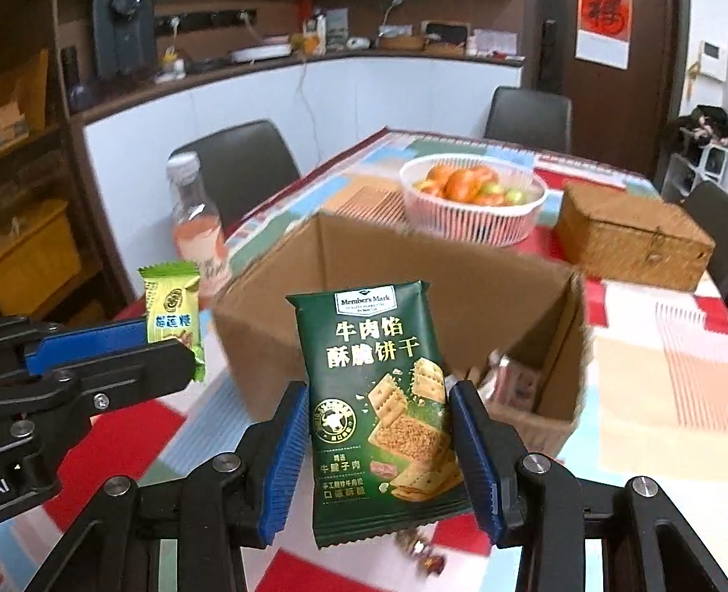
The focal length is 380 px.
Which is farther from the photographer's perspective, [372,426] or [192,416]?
[192,416]

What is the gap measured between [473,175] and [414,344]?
59.6 centimetres

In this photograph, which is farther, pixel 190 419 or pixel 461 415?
pixel 190 419

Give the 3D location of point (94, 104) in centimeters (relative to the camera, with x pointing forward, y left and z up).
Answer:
(83.9, 82.4, 56.8)

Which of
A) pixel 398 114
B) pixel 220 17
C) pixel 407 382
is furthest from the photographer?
pixel 398 114

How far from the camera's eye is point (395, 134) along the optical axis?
115.0 centimetres

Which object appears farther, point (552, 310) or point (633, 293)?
point (633, 293)

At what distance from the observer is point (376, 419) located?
10.8 centimetres

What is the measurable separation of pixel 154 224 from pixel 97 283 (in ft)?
1.062

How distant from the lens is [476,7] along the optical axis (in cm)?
162.1

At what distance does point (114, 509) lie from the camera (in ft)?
0.190

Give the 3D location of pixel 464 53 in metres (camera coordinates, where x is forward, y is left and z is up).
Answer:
(1.702, -0.528, 1.293)

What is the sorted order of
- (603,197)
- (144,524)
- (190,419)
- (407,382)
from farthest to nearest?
(603,197) > (190,419) > (407,382) > (144,524)

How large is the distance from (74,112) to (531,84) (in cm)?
218.3

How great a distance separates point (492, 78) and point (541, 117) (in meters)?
0.384

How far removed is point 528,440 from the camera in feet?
0.550

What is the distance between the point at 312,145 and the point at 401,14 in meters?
1.059

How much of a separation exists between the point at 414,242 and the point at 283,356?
14.7 cm

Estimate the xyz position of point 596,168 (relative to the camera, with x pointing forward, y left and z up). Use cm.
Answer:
(93.2, -67.9, 37.2)

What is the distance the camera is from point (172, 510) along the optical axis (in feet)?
0.214

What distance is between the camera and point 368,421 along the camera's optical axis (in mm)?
108

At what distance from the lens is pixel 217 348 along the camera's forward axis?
42.0cm

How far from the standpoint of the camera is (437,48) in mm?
1716
